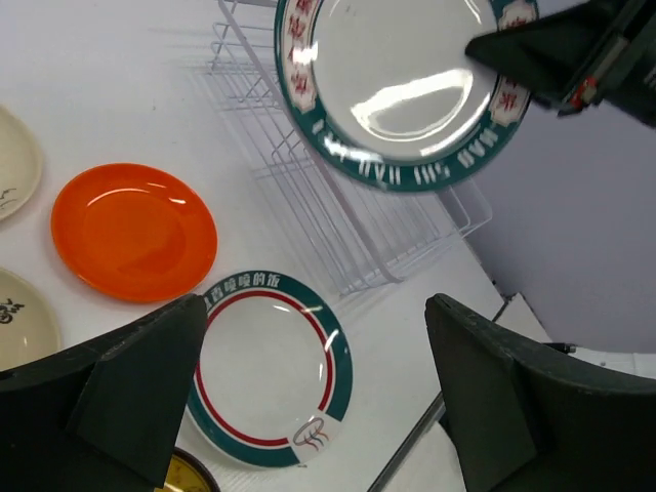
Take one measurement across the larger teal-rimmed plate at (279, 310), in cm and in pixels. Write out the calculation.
Physical span ~ 19.5 cm
Edges: (259, 467), (287, 277)
Span in pixels = sqrt((287 - 259)**2 + (467 - 277)**2) = 192 px
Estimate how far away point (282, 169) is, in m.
0.566
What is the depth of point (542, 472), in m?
0.070
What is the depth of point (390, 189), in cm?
29.6
